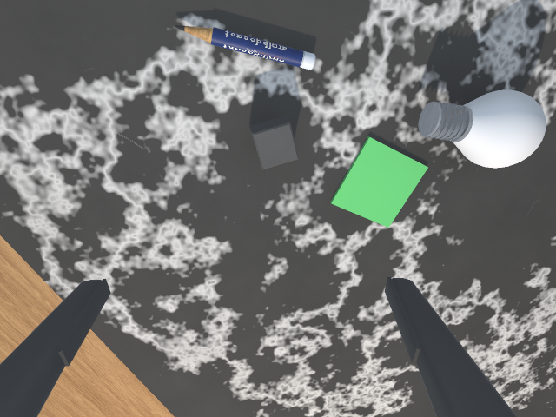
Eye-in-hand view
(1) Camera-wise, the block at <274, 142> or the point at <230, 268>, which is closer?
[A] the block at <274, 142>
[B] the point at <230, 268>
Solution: [A]
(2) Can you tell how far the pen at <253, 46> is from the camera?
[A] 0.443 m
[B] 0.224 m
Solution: [B]
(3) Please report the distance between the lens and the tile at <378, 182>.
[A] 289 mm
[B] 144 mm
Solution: [A]
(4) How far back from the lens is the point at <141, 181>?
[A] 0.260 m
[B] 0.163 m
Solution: [A]
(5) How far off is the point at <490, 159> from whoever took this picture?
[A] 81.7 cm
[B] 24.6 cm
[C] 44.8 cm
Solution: [B]
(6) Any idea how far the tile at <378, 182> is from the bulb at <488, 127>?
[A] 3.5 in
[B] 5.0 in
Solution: [A]
